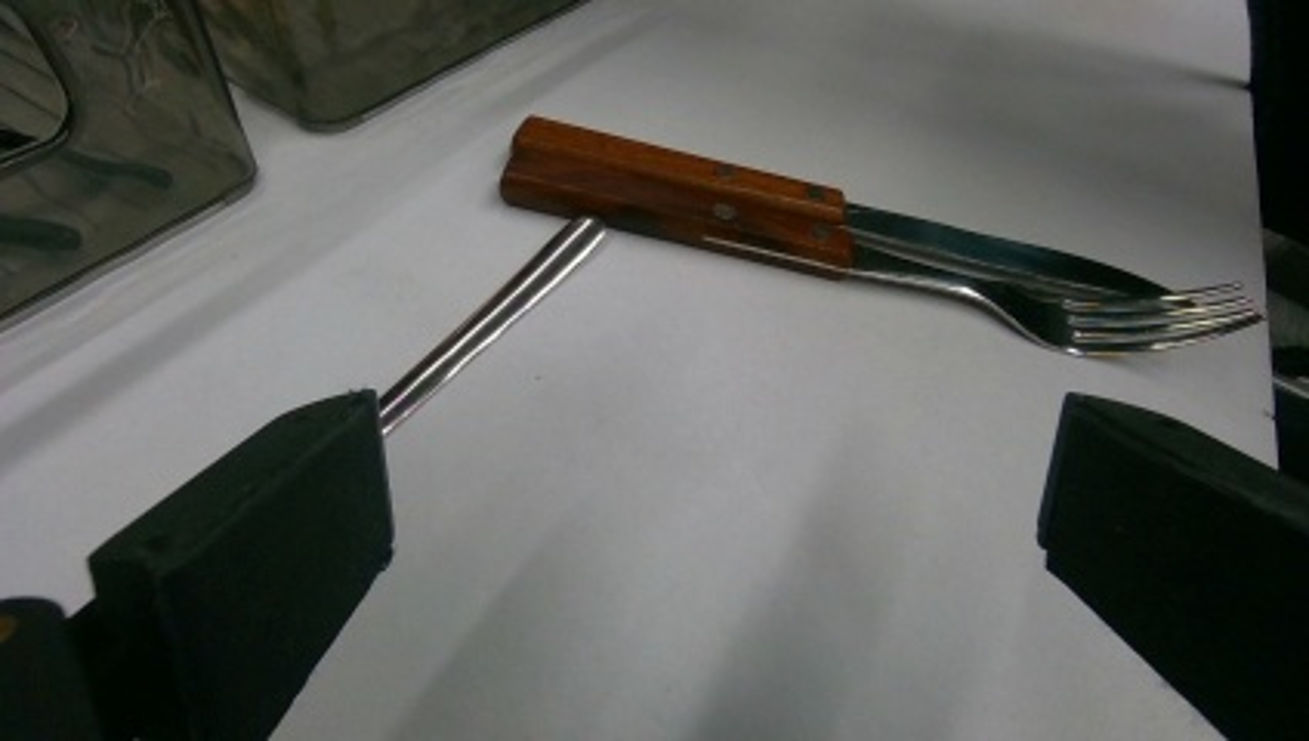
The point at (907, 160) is 0.00 meters above the table.
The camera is 0.12 meters above the table.
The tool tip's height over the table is 0.03 meters.
